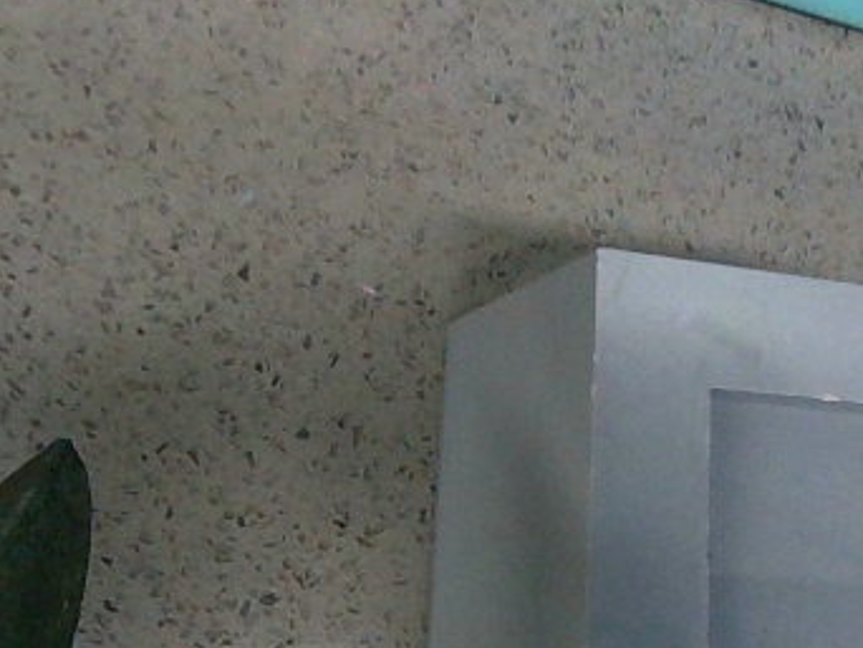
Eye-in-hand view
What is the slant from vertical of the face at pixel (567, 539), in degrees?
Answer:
0 degrees
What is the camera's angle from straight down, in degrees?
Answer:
19 degrees
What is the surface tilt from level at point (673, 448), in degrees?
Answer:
1 degree
